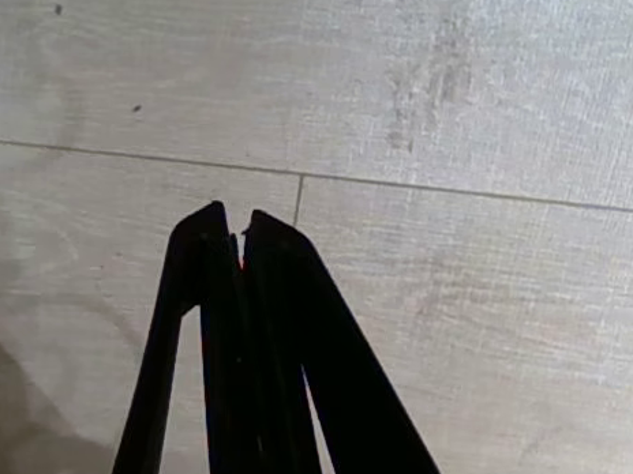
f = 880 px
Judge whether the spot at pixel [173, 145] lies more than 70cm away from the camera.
No.

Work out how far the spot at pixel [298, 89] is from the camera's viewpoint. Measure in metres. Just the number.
0.461

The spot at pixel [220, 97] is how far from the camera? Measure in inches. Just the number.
18.0

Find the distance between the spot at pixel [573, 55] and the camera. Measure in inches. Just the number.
18.8

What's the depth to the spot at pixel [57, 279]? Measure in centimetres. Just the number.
46.7

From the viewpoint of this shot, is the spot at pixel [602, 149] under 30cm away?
No.

